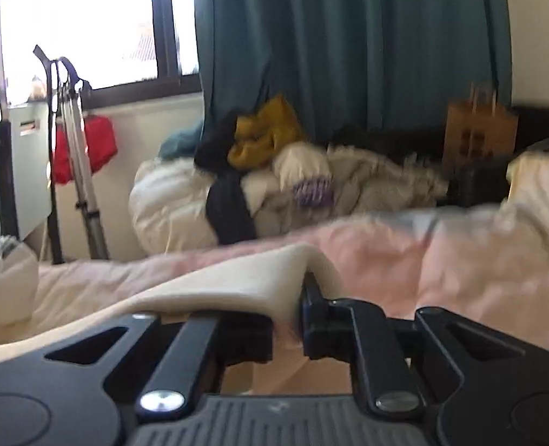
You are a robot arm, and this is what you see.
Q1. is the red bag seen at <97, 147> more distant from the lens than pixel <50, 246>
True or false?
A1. True.

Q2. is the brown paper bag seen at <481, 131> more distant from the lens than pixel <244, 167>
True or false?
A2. True.

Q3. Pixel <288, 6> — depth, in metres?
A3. ~1.433m.

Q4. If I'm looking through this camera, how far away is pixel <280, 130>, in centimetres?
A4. ~123.1cm.

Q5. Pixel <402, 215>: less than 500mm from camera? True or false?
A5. False.

